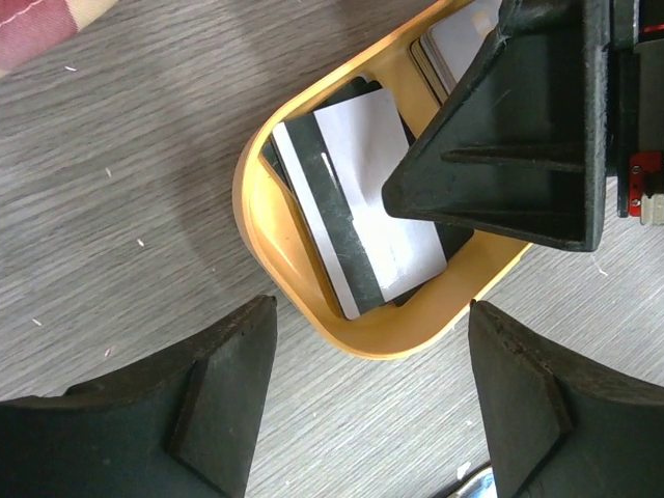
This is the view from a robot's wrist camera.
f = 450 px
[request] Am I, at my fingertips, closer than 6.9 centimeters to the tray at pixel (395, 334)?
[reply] Yes.
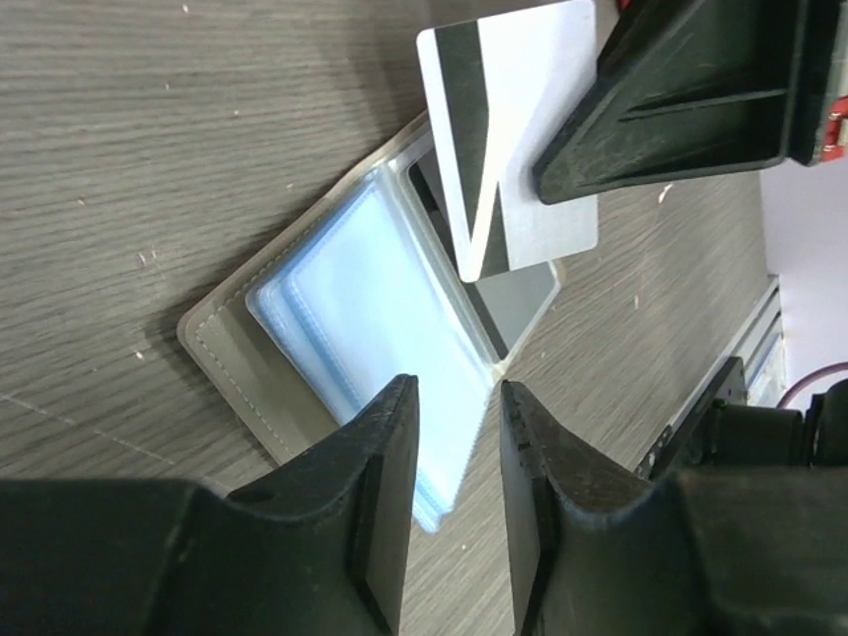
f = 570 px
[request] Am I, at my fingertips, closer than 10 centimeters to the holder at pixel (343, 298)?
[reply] Yes.
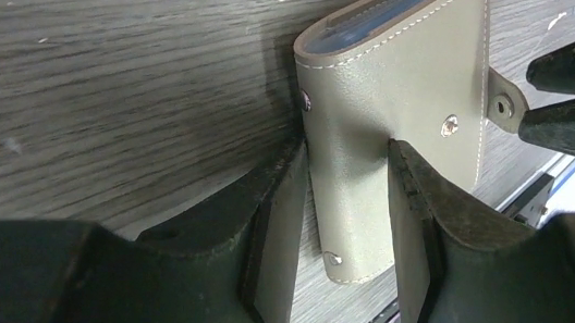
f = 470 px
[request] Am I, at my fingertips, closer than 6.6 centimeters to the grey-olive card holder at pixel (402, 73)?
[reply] Yes.
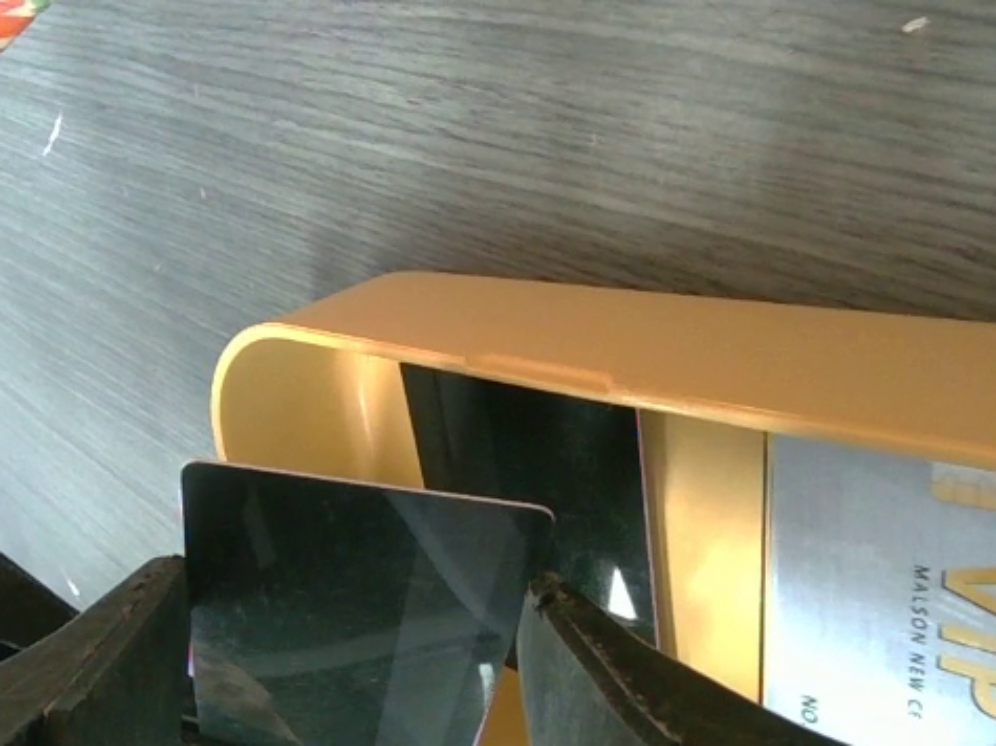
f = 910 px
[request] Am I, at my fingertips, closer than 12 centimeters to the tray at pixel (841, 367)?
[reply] Yes.
